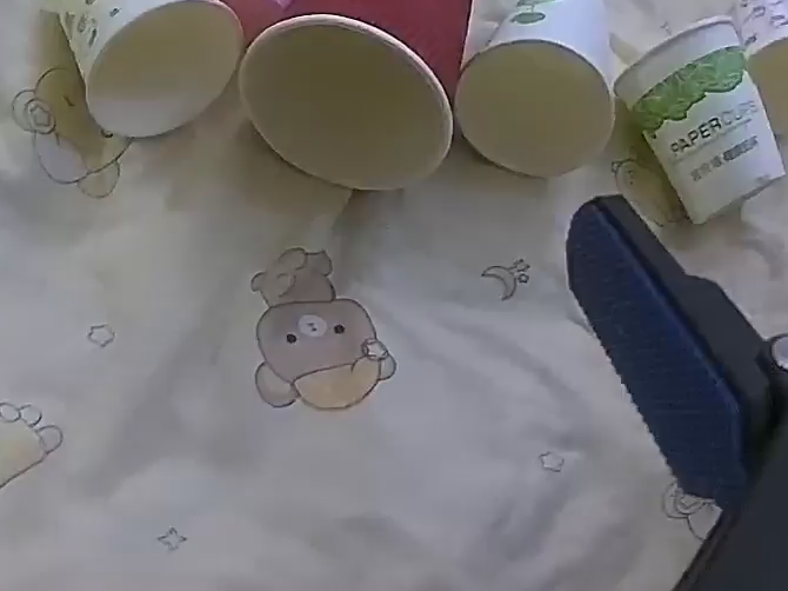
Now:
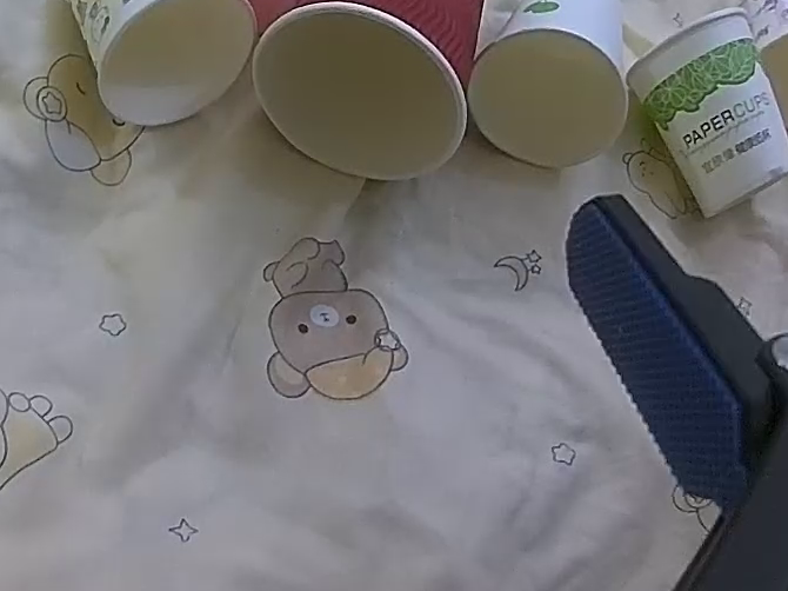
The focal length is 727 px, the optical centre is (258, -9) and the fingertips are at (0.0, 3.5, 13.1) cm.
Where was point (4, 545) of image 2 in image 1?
out of view
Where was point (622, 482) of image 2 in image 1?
[610, 489]
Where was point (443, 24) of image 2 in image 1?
[429, 34]
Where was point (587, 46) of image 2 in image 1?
[573, 56]
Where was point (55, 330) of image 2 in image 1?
[43, 341]
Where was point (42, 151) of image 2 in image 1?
[31, 163]
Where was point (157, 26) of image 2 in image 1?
[144, 38]
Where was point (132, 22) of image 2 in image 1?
[119, 35]
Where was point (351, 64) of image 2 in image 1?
[336, 75]
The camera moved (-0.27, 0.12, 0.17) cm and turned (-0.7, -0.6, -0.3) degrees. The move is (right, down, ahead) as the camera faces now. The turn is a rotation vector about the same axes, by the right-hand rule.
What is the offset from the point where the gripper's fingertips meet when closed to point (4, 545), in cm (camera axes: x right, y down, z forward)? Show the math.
Match in image 1: out of view, so can't triangulate
Estimated depth: about 15.9 cm
Right of the camera: about -7.6 cm
Down from the camera: about 16.5 cm
Offset = (right, down, depth) - fingertips = (-7.6, 16.5, 15.9) - (0.0, 3.5, 13.1) = (-7.6, 13.0, 2.8) cm
If I closed now, would that point be between the fingertips? no
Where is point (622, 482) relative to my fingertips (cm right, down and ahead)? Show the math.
Match in image 1: (610, 489)
Lens distortion: too large to triangulate
Estimated depth: about 19.6 cm
Right of the camera: about 13.4 cm
Down from the camera: about 18.0 cm
Offset = (right, down, depth) - fingertips = (13.4, 18.0, 19.6) - (0.0, 3.5, 13.1) = (13.4, 14.5, 6.5) cm
If I closed now, would that point be between the fingertips? no
